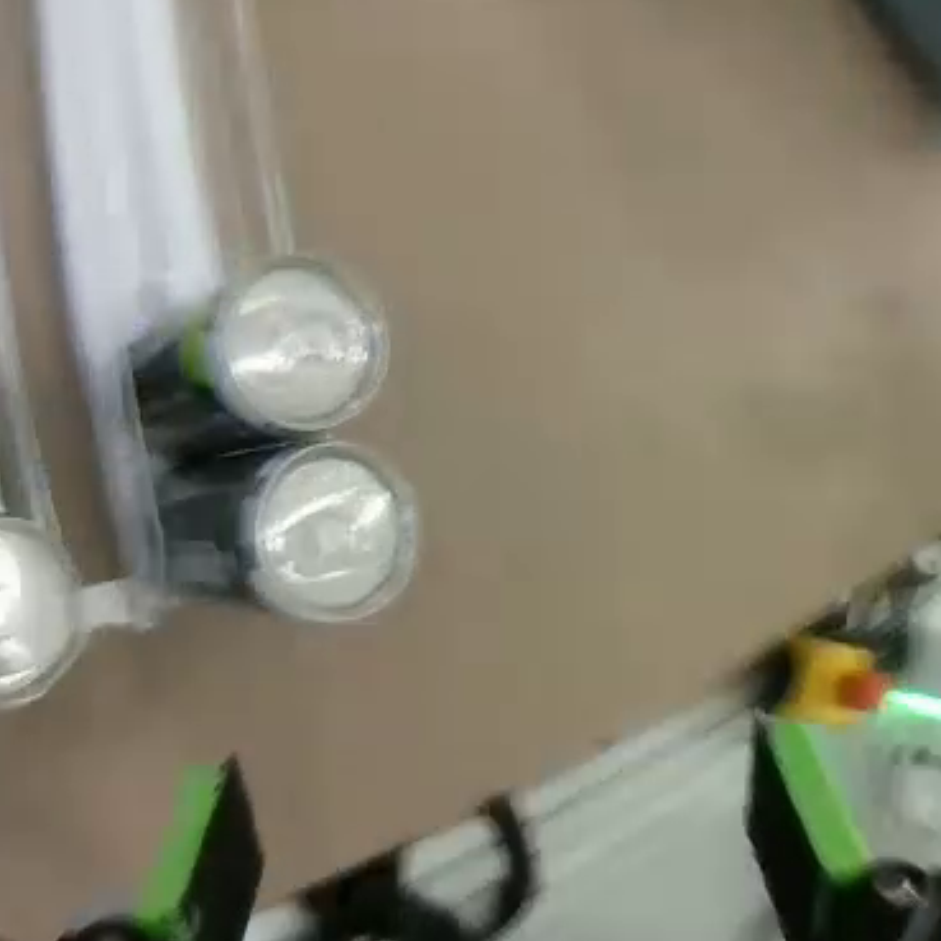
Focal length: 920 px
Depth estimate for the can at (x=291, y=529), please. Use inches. 10.4 inches
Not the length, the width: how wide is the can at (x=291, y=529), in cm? 4.9 centimeters
